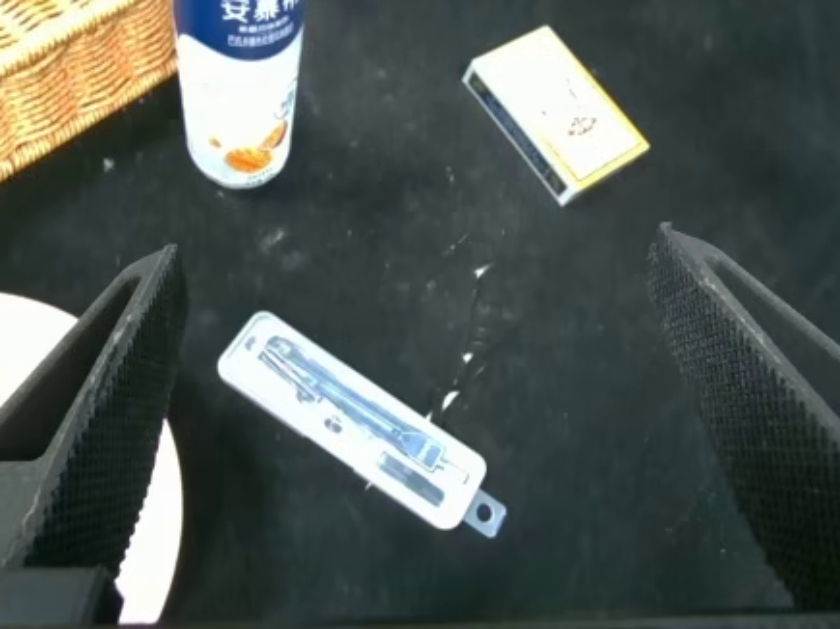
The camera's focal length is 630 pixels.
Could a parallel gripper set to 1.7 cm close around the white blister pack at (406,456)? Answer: No
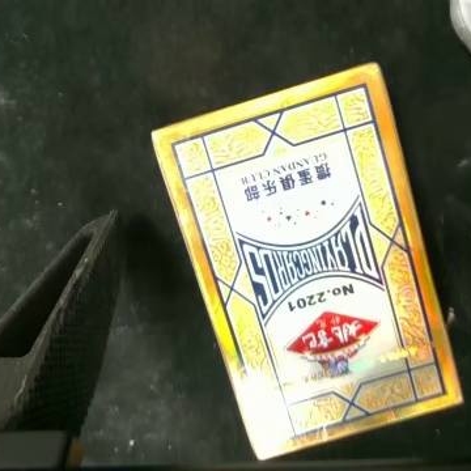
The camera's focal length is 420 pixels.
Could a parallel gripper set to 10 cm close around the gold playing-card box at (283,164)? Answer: Yes
